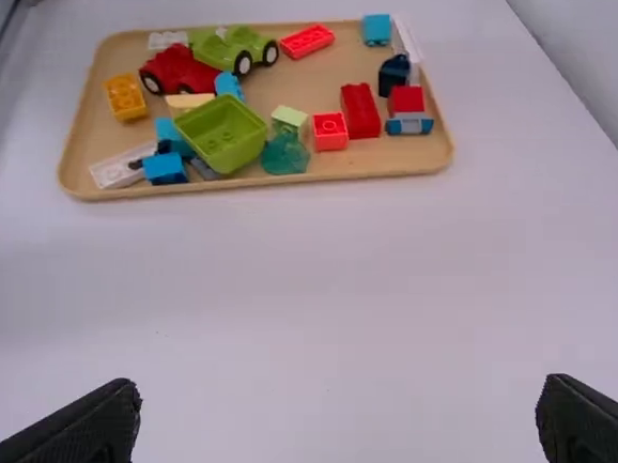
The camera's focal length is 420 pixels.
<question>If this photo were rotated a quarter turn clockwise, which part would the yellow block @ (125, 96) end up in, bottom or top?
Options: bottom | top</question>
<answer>top</answer>
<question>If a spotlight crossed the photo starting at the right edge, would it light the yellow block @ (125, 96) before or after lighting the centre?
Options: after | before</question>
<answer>after</answer>
